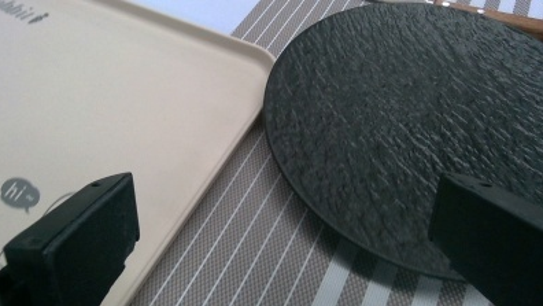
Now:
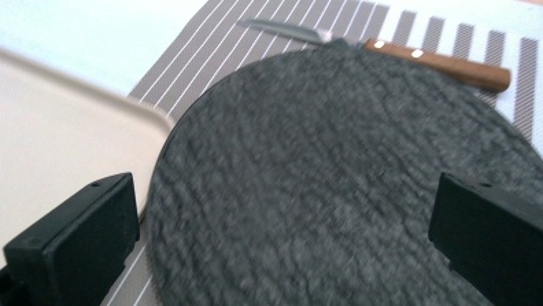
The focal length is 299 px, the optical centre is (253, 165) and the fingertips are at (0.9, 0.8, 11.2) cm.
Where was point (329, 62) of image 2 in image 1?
[405, 13]
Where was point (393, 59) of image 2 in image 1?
[461, 13]
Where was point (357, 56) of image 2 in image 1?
[429, 9]
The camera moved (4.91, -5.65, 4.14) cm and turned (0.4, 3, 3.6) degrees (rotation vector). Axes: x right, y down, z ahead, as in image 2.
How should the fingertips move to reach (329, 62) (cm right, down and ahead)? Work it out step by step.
Match in image 1: (405, 13)
Lens distortion: small
Without the rotation = (405, 13) rotated by (-0.4, -3, -3.6) degrees = (376, 11)
Shift in y = 11 - 62 = -51 px
Pixels from centre = 11 - 165 = -154 px
Depth = (focal length * move down - pixels from centre * move ahead) / shift = (299 * (-5.65) - (-154) * 4.14) / (-51) = (-1689.35 - (-637.56)) / (-51) = -1051.79 / (-51) = 20.6 cm
Right of the camera = (x - centre x) * depth / focal length = (329 - 253) * 20.6 / 299 = 5.2 cm
Down from the camera = (y - centre y) * depth / focal length = (62 - 165) * 20.6 / 299 = -7.1 cm
Offset = (right, down, depth) - fingertips = (5.2, -7.1, 20.6) - (0.9, 0.8, 11.2) = (4.3, -7.9, 9.4) cm
Would closing now pinch that exact spot? no
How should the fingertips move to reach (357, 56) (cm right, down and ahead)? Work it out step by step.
Match in image 1: (429, 9)
Lens distortion: small
Without the rotation = (429, 9) rotated by (-0.4, -3, -3.6) degrees = (398, 6)
Shift in y = 6 - 56 = -50 px
Pixels from centre = 6 - 165 = -159 px
Depth = (focal length * move down - pixels from centre * move ahead) / shift = (299 * (-5.65) - (-159) * 4.14) / (-50) = (-1689.35 - (-658.26)) / (-50) = -1031.09 / (-50) = 20.6 cm
Right of the camera = (x - centre x) * depth / focal length = (357 - 253) * 20.6 / 299 = 7.2 cm
Down from the camera = (y - centre y) * depth / focal length = (56 - 165) * 20.6 / 299 = -7.5 cm
Offset = (right, down, depth) - fingertips = (7.2, -7.5, 20.6) - (0.9, 0.8, 11.2) = (6.3, -8.3, 9.4) cm
Would closing now pinch that exact spot? no
